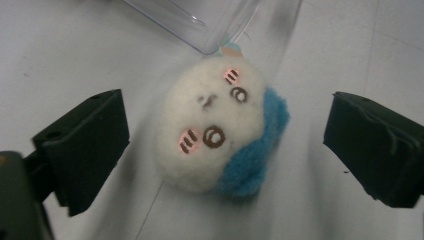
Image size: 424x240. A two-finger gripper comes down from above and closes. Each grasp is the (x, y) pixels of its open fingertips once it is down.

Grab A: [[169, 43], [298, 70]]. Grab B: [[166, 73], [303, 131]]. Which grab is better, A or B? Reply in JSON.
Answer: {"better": "B", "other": "slips"}

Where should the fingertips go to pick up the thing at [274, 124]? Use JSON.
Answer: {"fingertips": [[152, 97], [288, 166]]}

